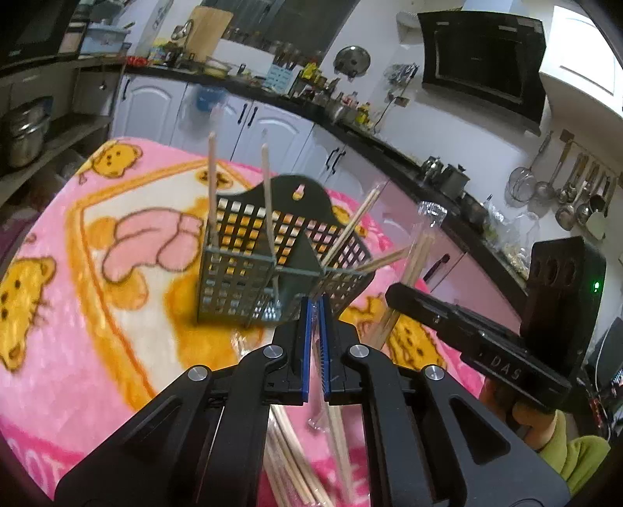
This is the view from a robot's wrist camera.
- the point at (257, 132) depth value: 129 cm
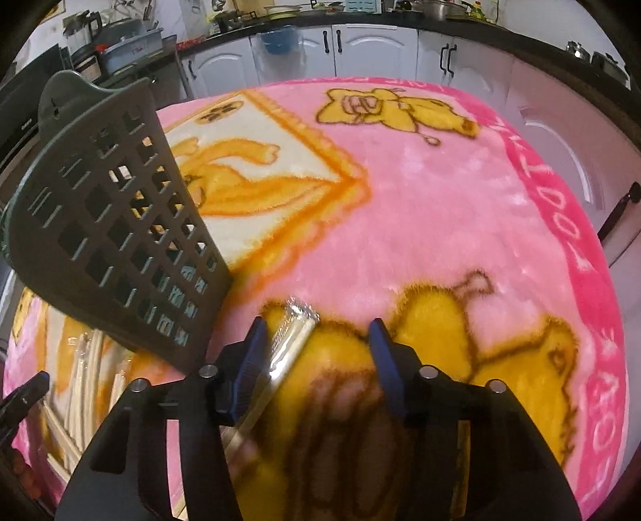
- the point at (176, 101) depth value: 105 cm
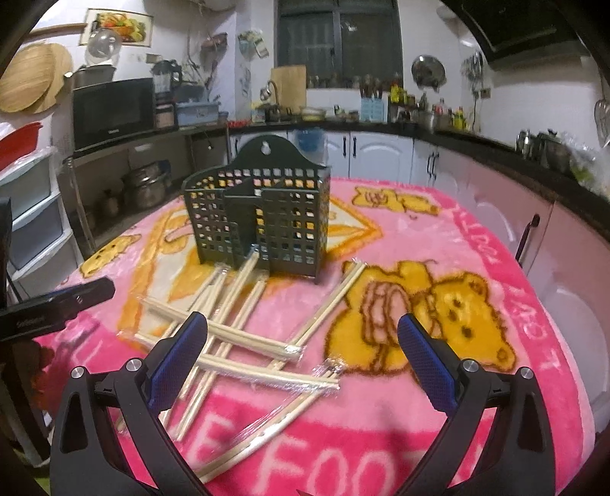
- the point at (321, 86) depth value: 165 cm
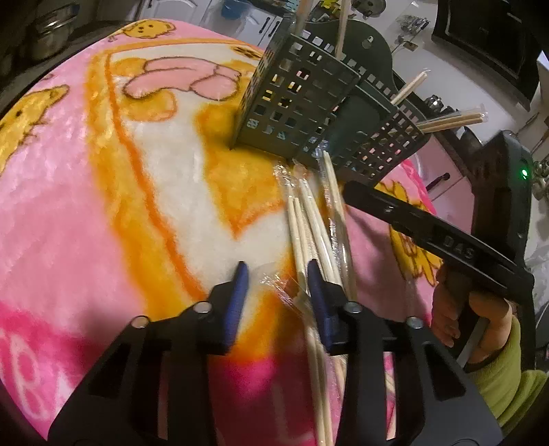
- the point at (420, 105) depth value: 49 cm
